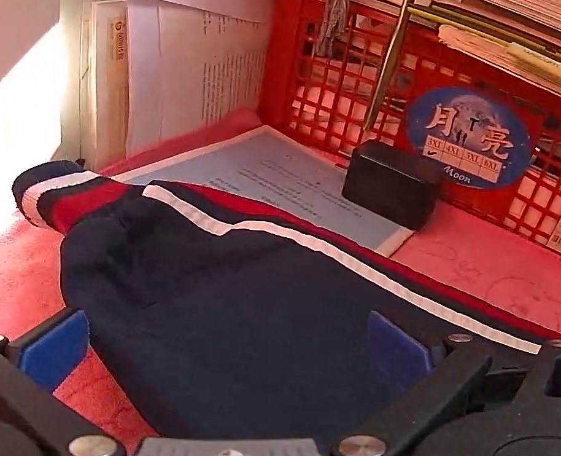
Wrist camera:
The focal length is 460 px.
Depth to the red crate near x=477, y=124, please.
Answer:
~12.7 in
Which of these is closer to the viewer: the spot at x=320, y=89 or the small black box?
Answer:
the small black box
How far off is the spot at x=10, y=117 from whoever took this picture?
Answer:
~8.2 in
